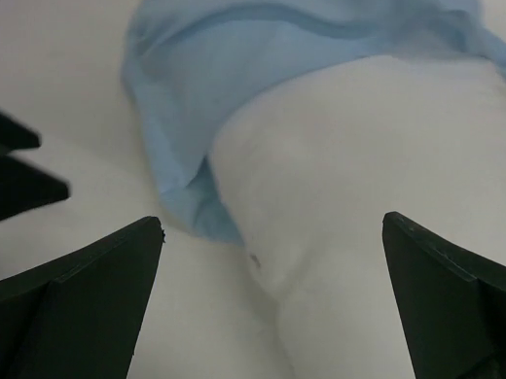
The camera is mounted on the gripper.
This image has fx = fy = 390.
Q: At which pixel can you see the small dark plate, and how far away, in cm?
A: This image doesn't seem to have a small dark plate in it.
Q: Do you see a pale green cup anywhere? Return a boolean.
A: False
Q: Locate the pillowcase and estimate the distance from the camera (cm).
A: (293, 24), 46 centimeters
